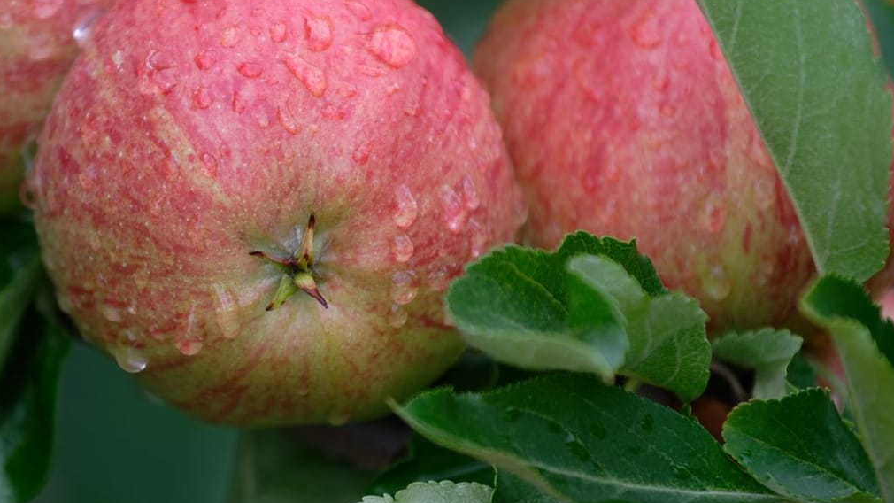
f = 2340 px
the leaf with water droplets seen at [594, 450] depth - 12.1 inches
